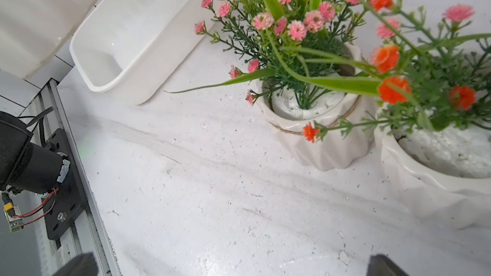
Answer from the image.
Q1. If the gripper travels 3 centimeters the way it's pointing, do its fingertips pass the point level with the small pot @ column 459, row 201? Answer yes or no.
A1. No.

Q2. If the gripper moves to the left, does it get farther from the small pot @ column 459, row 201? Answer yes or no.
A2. Yes.

